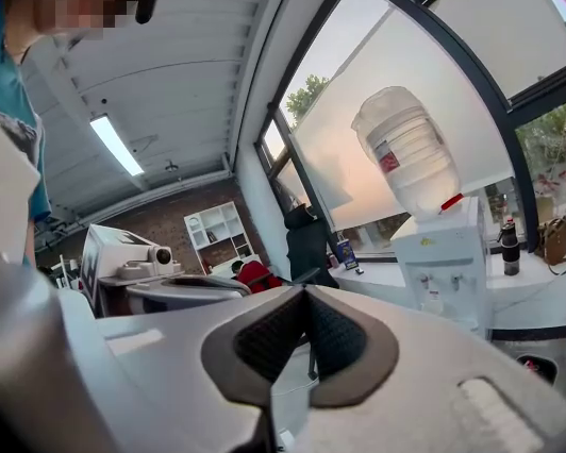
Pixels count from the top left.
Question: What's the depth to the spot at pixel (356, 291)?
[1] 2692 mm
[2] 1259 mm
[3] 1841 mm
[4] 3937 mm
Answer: [2]

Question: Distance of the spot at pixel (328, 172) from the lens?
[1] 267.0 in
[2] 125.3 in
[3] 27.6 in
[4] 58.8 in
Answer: [4]

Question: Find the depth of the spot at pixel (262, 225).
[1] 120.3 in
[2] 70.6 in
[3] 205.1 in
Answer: [1]

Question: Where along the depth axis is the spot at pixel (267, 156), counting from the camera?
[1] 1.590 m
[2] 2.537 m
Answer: [2]

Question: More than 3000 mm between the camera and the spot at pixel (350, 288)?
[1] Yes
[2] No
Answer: [2]

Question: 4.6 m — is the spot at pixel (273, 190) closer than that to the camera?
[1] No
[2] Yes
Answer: [2]

